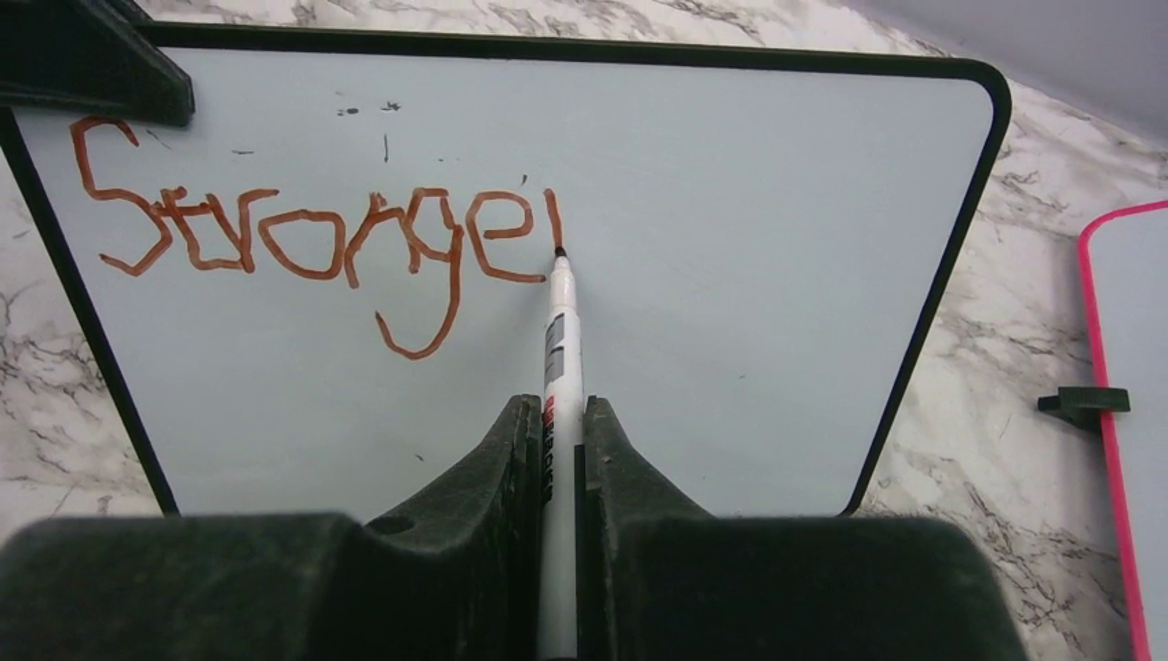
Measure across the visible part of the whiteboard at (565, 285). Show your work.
True span ~ 29.8 cm
Endpoints: (58, 264), (936, 301)
Apparent span = sqrt((936 - 58)**2 + (301 - 264)**2) = 879 px
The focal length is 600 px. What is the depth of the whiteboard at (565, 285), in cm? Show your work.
Distance from the camera = focal length * true span / apparent span = 600 * 29.8 / 879 = 20.3 cm
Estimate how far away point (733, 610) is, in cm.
3.0
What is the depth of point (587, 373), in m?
0.218
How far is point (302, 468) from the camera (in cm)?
22.9
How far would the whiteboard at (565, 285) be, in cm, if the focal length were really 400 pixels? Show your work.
Distance from the camera = focal length * true span / apparent span = 400 * 29.8 / 879 = 13.6 cm
